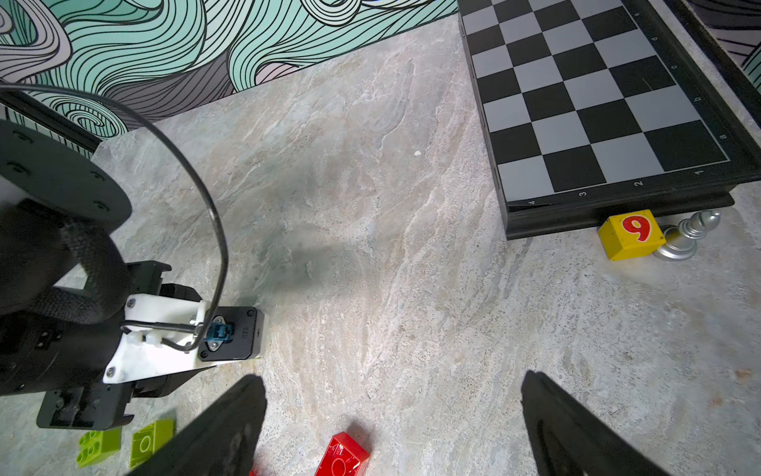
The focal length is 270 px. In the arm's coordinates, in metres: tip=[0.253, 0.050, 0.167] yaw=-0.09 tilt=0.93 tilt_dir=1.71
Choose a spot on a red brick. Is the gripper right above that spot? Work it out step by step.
Red brick: at (341, 455)
Where the gripper would land: (441, 376)
Error right in the image ≈ -0.088 m
Error up in the image ≈ -0.058 m
Image right, in the arm's axes = (cos(yaw), sin(yaw)) = (cos(-0.09), sin(-0.09)) = (0.996, -0.090)
Image up, in the arm's axes = (-sin(yaw), cos(yaw)) = (0.090, 0.996)
Move = error right × image right + error up × image up = -0.088 × (0.996, -0.090) + (-0.058) × (0.090, 0.996) = (-0.093, -0.050) m
Target = tip + move = (0.253, 0.050) + (-0.093, -0.050) = (0.160, 0.000) m
Length of the move = √((-0.093)² + (-0.050)²) = 0.106 m
Lined up (within 0.02 m)? 0.106 ≥ 0.02, so no
